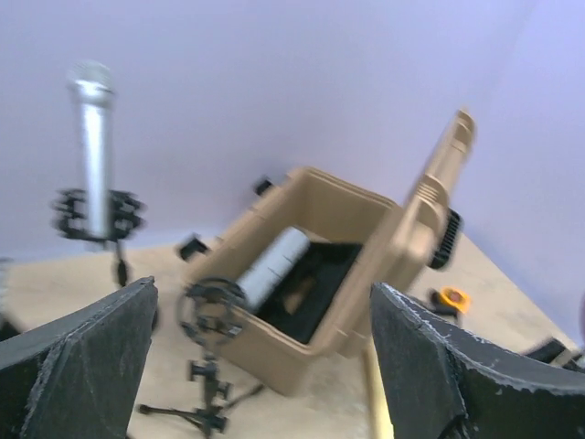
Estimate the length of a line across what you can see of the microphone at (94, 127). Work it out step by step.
True size ≈ 21.8 cm
Endpoints: (87, 60), (108, 239)
Size in pixels = sqrt((108 - 87)^2 + (239 - 60)^2) = 180 px
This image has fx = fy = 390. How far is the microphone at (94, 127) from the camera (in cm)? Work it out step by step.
Distance from the camera = focal length * true size / size in pixels = 390 * 21.8 / 180 = 47.2 cm
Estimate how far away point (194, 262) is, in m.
0.62
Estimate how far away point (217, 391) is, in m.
0.51
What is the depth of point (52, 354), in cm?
7.9
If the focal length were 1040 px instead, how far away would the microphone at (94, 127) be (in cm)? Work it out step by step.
Distance from the camera = focal length * true size / size in pixels = 1040 * 21.8 / 180 = 126.0 cm
